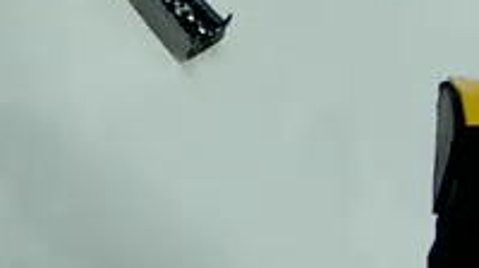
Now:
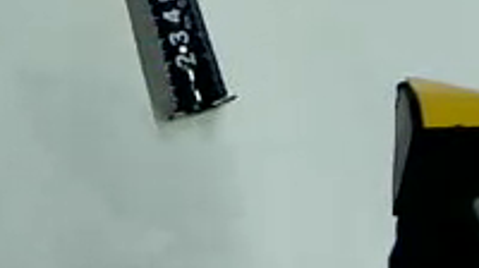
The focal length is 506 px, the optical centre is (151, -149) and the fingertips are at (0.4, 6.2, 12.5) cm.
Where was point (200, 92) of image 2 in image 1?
[202, 27]
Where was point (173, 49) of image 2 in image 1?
[170, 4]
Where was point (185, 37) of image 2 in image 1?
out of view
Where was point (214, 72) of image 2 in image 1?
[207, 10]
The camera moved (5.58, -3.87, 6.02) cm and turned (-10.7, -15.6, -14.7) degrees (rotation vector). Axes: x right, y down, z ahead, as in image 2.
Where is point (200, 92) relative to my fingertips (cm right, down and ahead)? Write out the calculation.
Same point in image 1: (202, 27)
Lens distortion: too large to triangulate
Depth ≈ 18.3 cm
Right of the camera ≈ 1.9 cm
Down from the camera ≈ 9.5 cm
Offset = (right, down, depth) − fingertips = (1.9, 9.5, 18.3) − (0.4, 6.2, 12.5) = (1.5, 3.3, 5.8) cm
Between the fingers? no
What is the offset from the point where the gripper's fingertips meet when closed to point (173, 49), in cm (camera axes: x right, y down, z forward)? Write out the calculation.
Same point in image 1: (170, 4)
Lens distortion: significant, but it mostly cancels in the depth
With the camera's turn undone = (170, 4) rotated by (10.7, 15.6, 14.7) degrees = (280, -73)
Disparity in y = -73 − 49 = -122 px
Pixels from centre = -73 − (-149) = 76 px
Depth = (focal length × move down − pixels from centre × move ahead) ÷ disparity = (506 × (-3.87) − 76 × 6.02) ÷ (-122) = (-1958.22 − 457.52) ÷ (-122) = -2415.74 ÷ (-122) = 19.8 cm
Right of the camera ≈ 0.9 cm
Down from the camera ≈ 8.2 cm
Offset = (right, down, depth) − fingertips = (0.9, 8.2, 19.8) − (0.4, 6.2, 12.5) = (0.5, 2.0, 7.3) cm
Between the fingers? no
